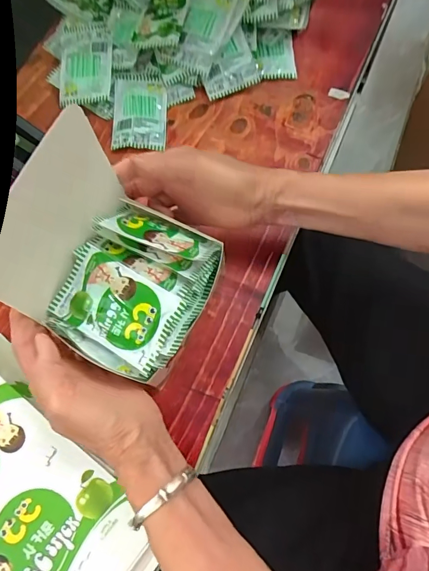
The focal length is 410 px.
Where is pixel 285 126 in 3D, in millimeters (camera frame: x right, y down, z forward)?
(86, -193, 501)

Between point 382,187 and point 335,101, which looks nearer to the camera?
point 382,187

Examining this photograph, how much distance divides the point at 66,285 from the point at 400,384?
1.817 ft

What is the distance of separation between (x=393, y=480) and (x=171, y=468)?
0.194 meters

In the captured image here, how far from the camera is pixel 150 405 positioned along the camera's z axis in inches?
13.13

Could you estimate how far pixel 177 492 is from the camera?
0.292 metres

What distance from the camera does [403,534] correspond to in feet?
1.040

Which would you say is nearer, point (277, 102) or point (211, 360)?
point (211, 360)

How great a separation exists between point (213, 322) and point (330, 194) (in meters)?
0.169

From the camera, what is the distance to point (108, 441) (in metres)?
0.295

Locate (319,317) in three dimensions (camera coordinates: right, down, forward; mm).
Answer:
(170, 52, 666)

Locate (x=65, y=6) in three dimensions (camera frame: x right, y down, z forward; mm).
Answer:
(-205, -386, 570)

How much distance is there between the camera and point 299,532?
0.416m

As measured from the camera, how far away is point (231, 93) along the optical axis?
1.720 feet

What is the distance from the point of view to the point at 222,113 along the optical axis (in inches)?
20.47

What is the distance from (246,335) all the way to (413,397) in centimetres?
39.9

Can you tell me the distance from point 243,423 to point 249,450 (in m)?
0.062

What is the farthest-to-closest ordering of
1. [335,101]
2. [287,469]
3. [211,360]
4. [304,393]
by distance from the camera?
1. [304,393]
2. [335,101]
3. [287,469]
4. [211,360]

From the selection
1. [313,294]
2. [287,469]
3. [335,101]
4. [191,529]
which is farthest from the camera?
[313,294]

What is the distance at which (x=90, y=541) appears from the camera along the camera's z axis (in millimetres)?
340

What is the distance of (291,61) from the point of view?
1.745 feet

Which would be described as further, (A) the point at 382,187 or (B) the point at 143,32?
(B) the point at 143,32

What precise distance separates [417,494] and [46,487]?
30.1 centimetres
